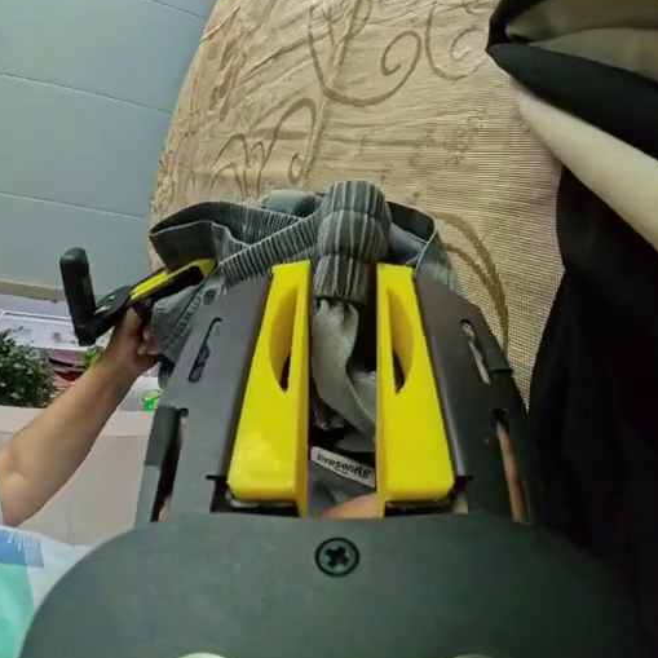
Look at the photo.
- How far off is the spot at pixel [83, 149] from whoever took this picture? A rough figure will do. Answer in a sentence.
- It's roughly 1.7 metres from the lens.
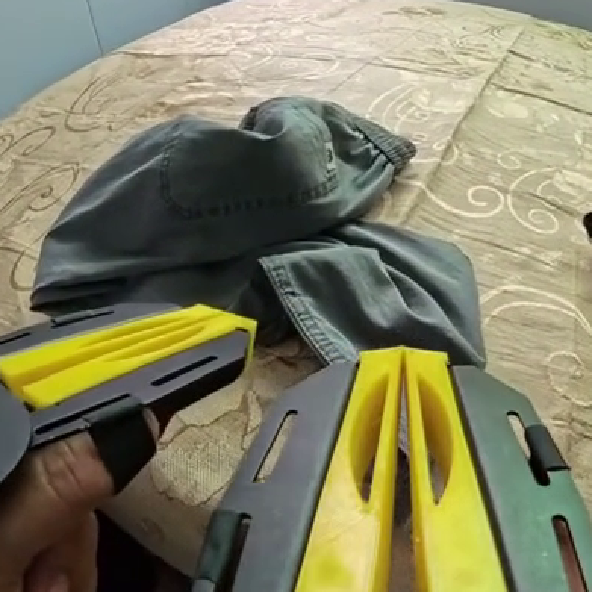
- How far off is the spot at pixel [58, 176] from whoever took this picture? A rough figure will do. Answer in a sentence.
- It's roughly 0.8 metres from the lens.
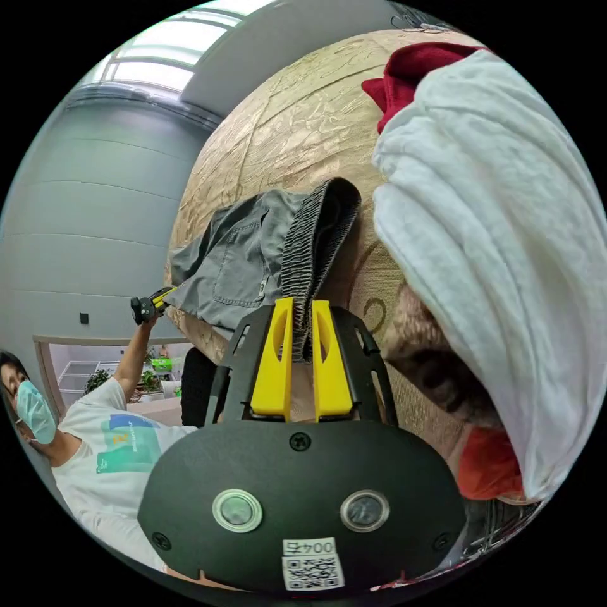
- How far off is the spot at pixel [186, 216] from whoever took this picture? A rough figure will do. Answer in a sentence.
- It's roughly 1.0 metres from the lens.
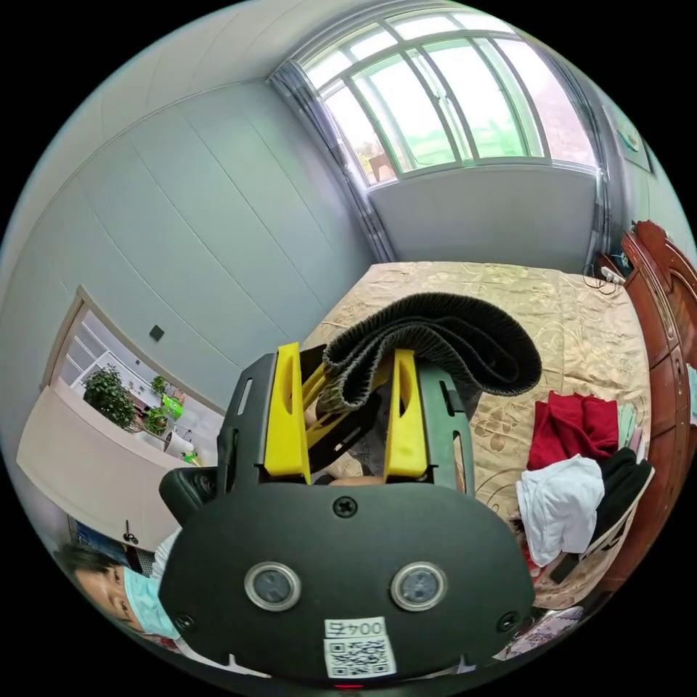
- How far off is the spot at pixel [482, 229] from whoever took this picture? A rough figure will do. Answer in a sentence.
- It's roughly 1.8 metres from the lens.
